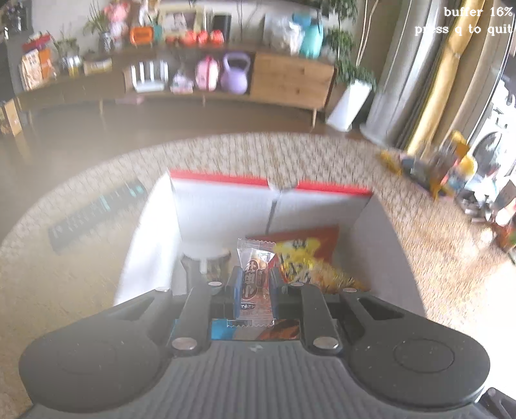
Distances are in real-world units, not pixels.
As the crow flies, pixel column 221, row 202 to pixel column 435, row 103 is 1569mm.
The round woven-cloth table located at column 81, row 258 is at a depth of 228mm.
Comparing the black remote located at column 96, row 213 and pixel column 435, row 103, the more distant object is pixel column 435, row 103.
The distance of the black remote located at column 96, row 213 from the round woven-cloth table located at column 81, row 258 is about 60mm.
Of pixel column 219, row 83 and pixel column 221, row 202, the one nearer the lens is pixel column 221, row 202.
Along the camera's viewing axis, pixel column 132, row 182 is 296mm out.
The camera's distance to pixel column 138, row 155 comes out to 361mm.
